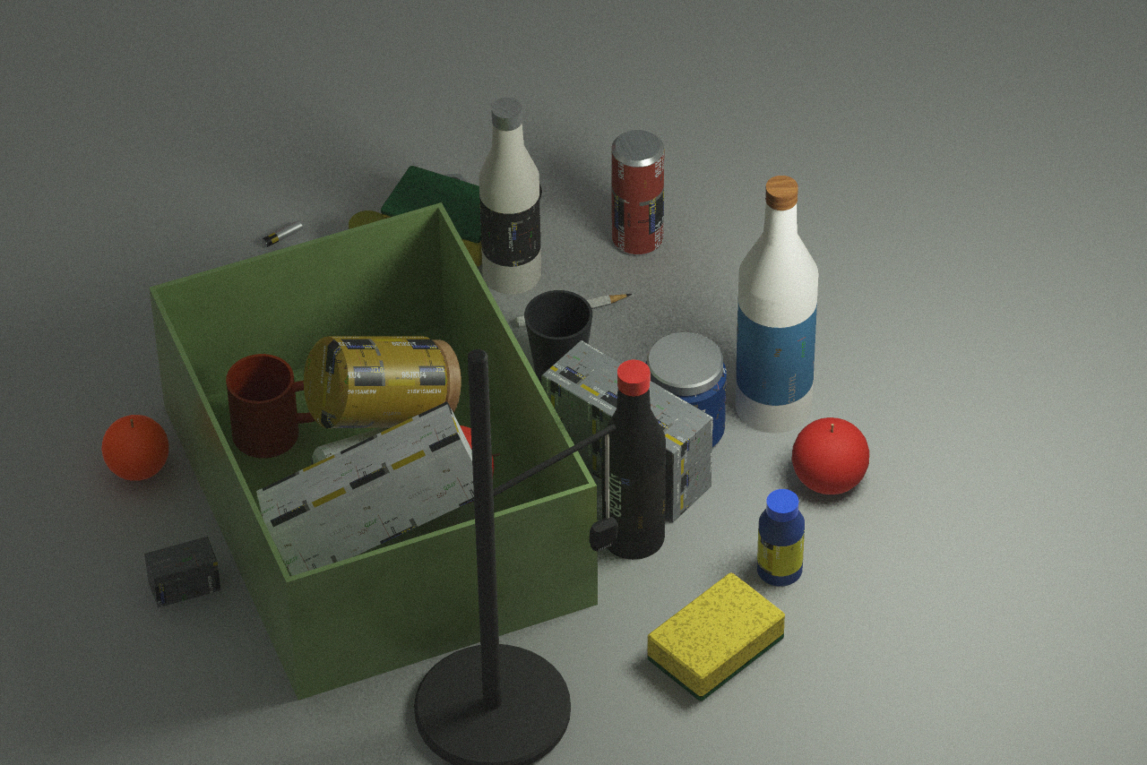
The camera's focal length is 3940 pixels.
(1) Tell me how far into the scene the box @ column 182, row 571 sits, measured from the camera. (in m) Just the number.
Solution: 3.71
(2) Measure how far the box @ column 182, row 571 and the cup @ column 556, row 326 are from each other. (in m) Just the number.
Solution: 0.47
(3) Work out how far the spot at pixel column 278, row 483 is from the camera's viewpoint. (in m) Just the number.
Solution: 3.65
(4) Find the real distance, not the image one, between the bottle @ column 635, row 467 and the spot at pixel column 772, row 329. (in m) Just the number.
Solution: 0.21
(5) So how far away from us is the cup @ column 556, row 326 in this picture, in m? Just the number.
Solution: 3.91
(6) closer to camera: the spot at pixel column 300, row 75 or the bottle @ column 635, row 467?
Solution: bottle @ column 635, row 467
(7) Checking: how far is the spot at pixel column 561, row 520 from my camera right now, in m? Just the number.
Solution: 3.62
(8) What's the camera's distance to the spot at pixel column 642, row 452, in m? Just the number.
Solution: 3.66
